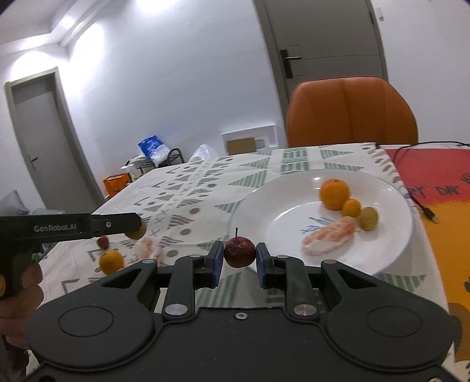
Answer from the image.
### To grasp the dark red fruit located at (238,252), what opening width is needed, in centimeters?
Maybe 2 centimeters.

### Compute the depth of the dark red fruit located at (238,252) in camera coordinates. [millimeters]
Depth: 126 millimeters.

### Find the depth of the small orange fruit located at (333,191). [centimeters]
About 26 centimeters from the camera.

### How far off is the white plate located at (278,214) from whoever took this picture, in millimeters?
Roughly 291 millimeters from the viewpoint.

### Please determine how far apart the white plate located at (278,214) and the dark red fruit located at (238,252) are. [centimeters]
Somewhere around 17 centimeters.

